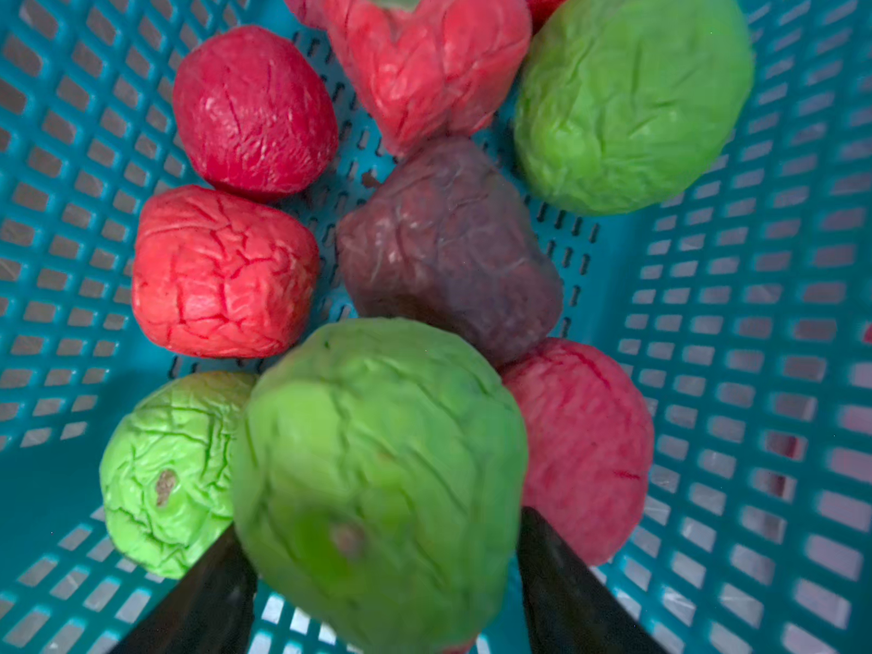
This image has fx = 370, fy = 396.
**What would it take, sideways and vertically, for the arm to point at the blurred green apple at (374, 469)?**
left by 0.003 m; up by 0.036 m

